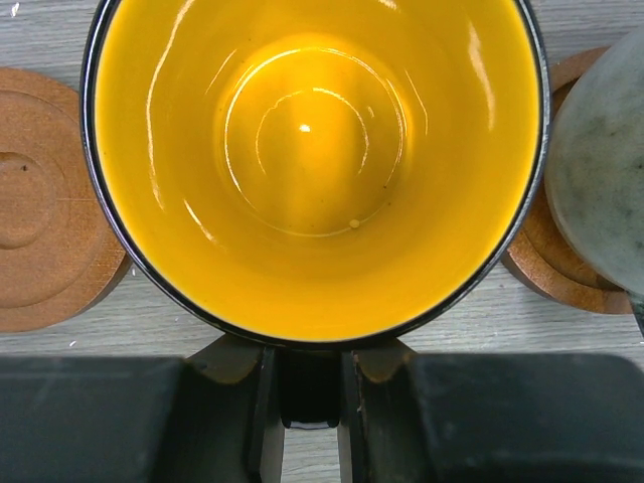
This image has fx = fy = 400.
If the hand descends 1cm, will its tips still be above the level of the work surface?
yes
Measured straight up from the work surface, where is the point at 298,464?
0.0cm
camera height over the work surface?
17.2cm
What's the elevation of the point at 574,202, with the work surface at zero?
4.6cm
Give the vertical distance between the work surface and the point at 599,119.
5.9cm
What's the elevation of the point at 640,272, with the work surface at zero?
5.8cm
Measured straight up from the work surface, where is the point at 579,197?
4.9cm
